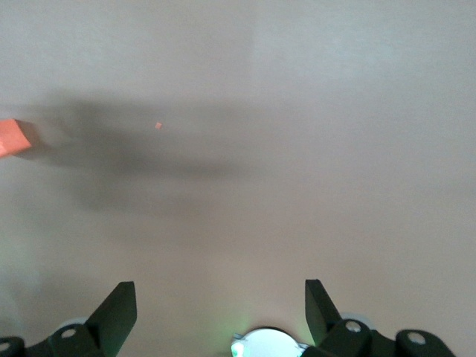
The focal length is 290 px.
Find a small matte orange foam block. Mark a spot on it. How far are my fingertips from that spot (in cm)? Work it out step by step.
Where the fingertips would meet: at (220, 284), depth ~ 16.4 cm
Small matte orange foam block: at (13, 141), depth ~ 56.3 cm
Ahead = object depth - fingertip depth = 56.3 - 16.4 = 39.9 cm
Right of the fingertips ~ -43.6 cm
Down from the fingertips ~ -13.5 cm
Total distance = sqrt(ahead**2 + right**2 + down**2) = sqrt(39.9**2 + (-43.6)**2 + (-13.5)**2) = 60.6 cm
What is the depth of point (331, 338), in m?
0.10
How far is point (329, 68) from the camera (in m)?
0.49
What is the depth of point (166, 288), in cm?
70.9
